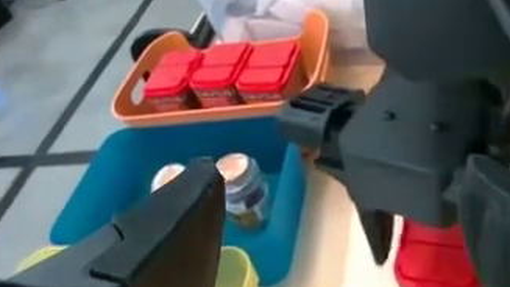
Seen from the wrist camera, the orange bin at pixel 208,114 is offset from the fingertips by 88 millimetres left.
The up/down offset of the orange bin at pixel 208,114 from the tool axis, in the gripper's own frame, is 118 millimetres down.
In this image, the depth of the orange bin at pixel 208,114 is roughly 458 millimetres.
